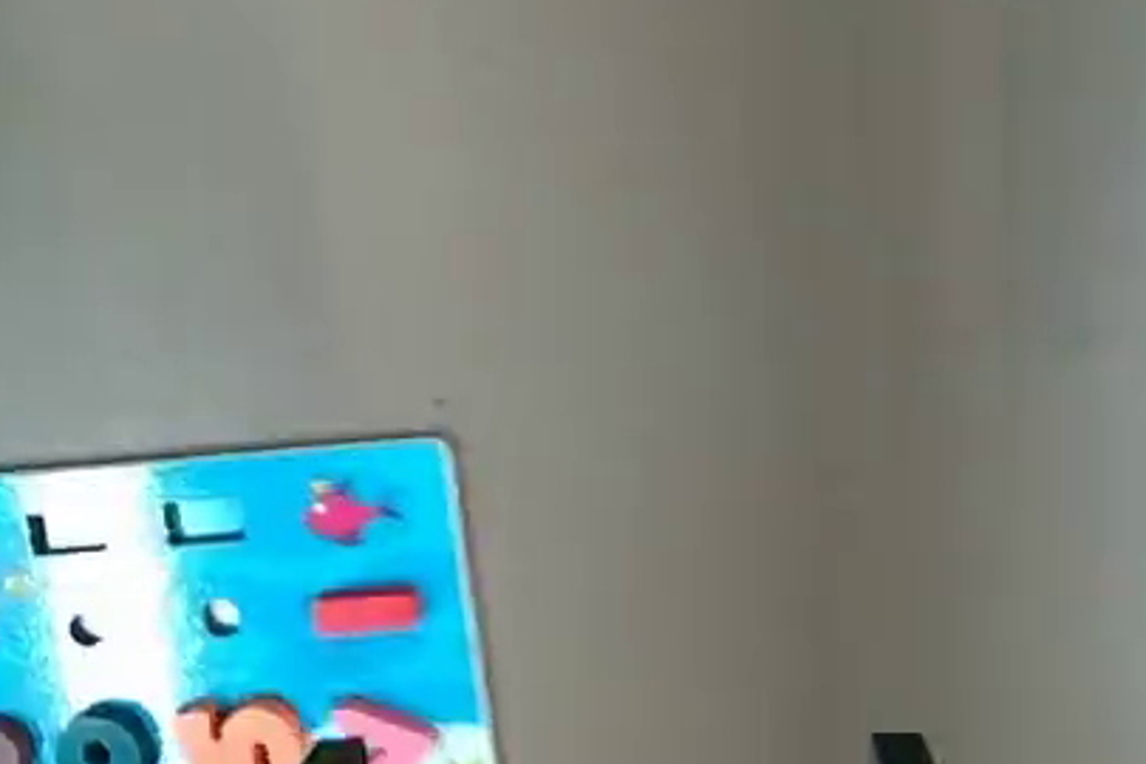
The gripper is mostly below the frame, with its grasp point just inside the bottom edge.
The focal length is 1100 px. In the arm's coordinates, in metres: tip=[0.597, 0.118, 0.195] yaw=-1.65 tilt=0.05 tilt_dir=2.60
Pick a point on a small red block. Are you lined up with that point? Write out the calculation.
Small red block: at (349, 612)
Going straight down, the gripper lands at: (676, 453)
Offset right in the picture ~ -0.104 m
Offset up in the picture ~ -0.049 m
Picture right, in the arm's axes = (cos(yaw), sin(yaw)) = (cos(-1.65), sin(-1.65)) = (-0.079, -0.997)
Picture up, in the arm's axes = (-sin(yaw), cos(yaw)) = (0.997, -0.079)
Move = offset right * picture right + offset up * picture up = -0.104 * (-0.079, -0.997) + (-0.049) * (0.997, -0.079) = (-0.041, 0.108) m
Goal = tip + move = (0.597, 0.118) + (-0.041, 0.108) = (0.556, 0.226) m
Distance to move = sqrt((-0.041)**2 + 0.108**2) = 0.116 m
Lined up (within 0.02 m)? 0.116 >= 0.02, so no
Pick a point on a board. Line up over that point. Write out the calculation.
Board: at (58, 680)
Going straight down, the gripper lands at: (676, 453)
Offset right in the picture ~ -0.204 m
Offset up in the picture ~ -0.074 m
Picture right, in the arm's axes = (cos(yaw), sin(yaw)) = (cos(-1.65), sin(-1.65)) = (-0.079, -0.997)
Picture up, in the arm's axes = (-sin(yaw), cos(yaw)) = (0.997, -0.079)
Move = offset right * picture right + offset up * picture up = -0.204 * (-0.079, -0.997) + (-0.074) * (0.997, -0.079) = (-0.058, 0.209) m
Goal = tip + move = (0.597, 0.118) + (-0.058, 0.209) = (0.539, 0.327) m
Distance to move = sqrt((-0.058)**2 + 0.209**2) = 0.217 m
Lined up before moving (within 0.02 m)? 0.217 >= 0.02, so no
